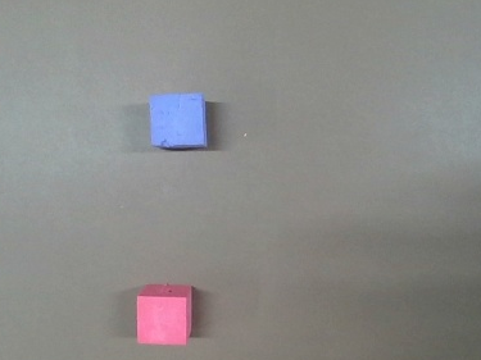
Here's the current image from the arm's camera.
Planning a pinch grasp on the red-pink cube at (x=163, y=315): how wide is it (cm)? Round it.
7 cm.
Depth of the red-pink cube at (x=163, y=315) from the viewer (cm)? Round it.
59 cm.
distance the red-pink cube at (x=163, y=315) and the purple cube at (x=177, y=121)
(in cm) Round it.
23 cm.
